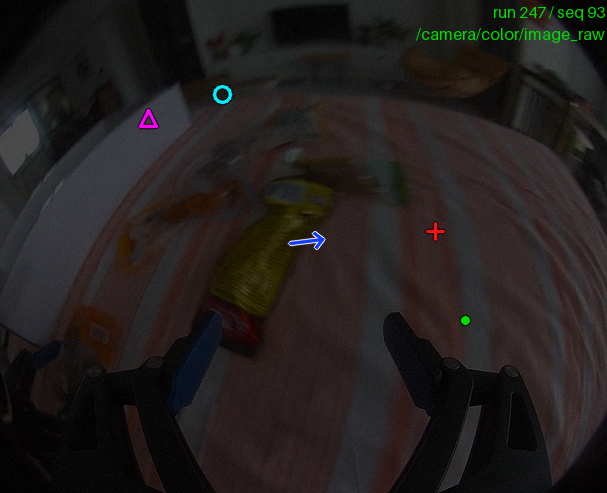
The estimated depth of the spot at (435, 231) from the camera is 0.184 m.
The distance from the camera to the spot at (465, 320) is 0.137 m.
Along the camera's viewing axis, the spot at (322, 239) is 0.194 m out.
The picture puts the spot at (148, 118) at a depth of 0.284 m.
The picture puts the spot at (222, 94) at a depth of 2.141 m.
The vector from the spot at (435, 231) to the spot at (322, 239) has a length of 0.103 m.
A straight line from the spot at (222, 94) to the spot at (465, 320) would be 2.906 m long.
